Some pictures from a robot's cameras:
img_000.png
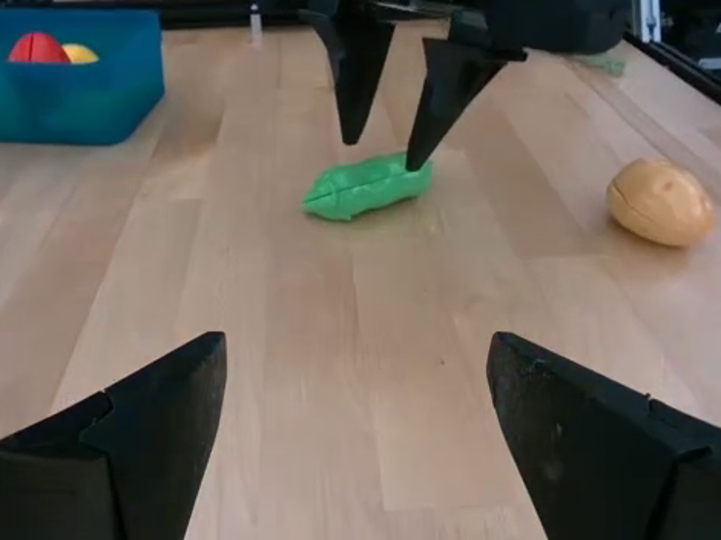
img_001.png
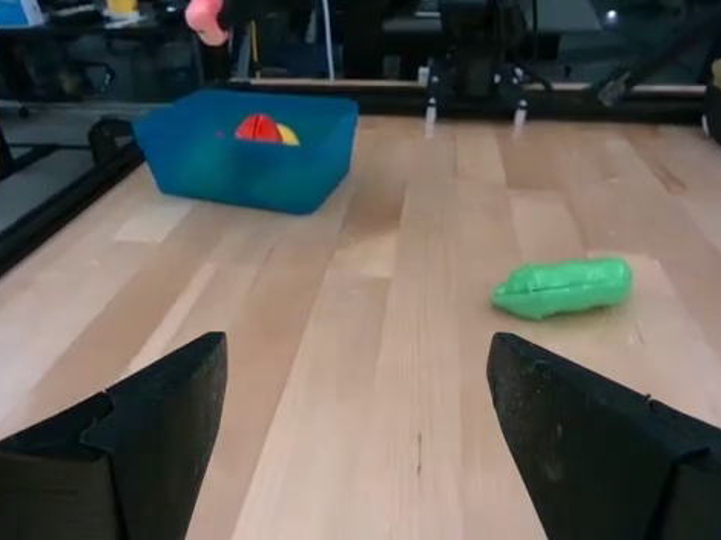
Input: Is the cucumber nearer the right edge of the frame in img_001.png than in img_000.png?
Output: Yes.
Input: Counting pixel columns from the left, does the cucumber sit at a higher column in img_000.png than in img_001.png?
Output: No.
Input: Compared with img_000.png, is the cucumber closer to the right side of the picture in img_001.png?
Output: Yes.
